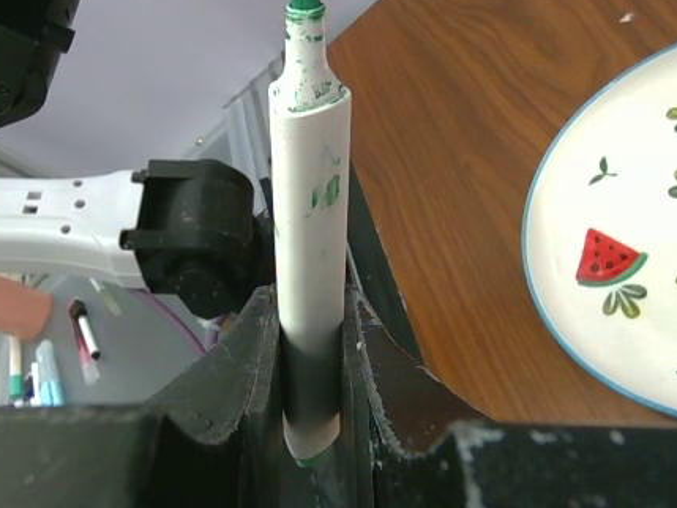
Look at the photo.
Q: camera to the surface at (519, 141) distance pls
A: About 41.2 centimetres
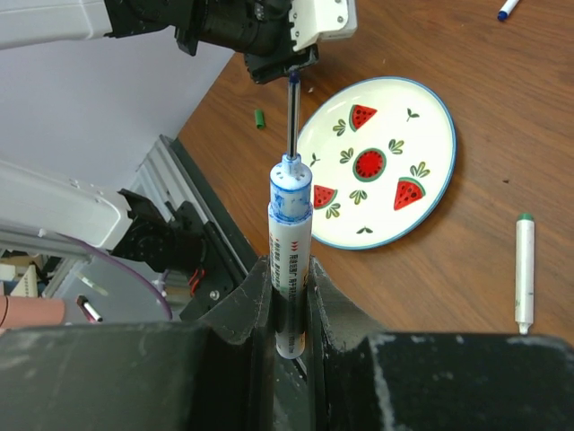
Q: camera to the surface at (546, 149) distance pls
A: About 31.3 centimetres
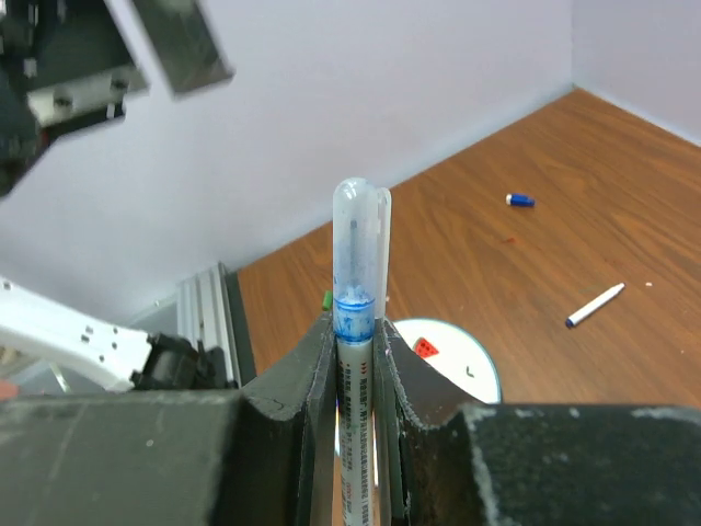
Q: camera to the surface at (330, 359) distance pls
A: About 10.3 centimetres
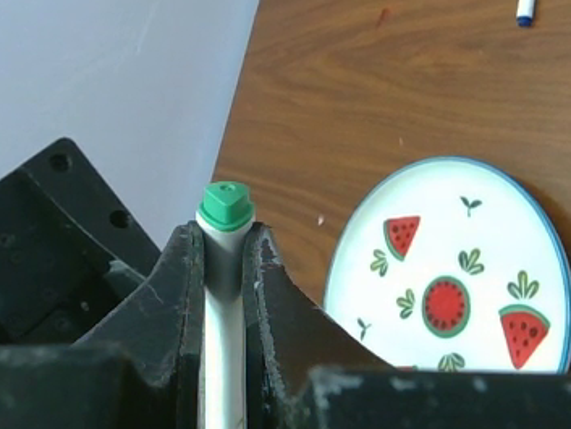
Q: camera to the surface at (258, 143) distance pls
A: About 69.8 centimetres
